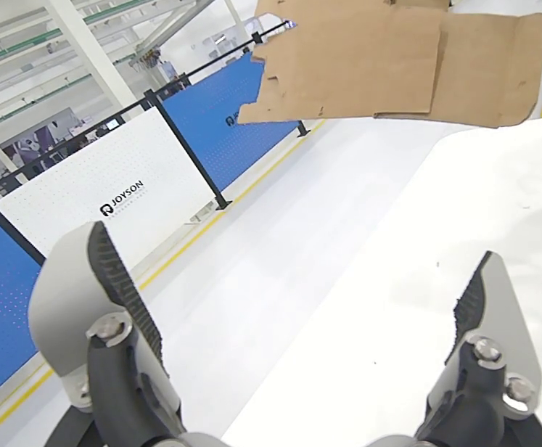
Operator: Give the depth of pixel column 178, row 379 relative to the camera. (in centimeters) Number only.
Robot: 160.9
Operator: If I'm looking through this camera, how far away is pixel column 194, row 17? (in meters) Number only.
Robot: 5.953
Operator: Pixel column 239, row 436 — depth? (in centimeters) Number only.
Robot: 41.3
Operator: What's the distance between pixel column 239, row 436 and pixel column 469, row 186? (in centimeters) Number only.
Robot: 54.1
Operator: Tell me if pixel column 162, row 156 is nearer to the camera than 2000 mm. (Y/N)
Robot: N.
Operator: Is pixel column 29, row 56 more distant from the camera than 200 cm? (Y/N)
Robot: Y.
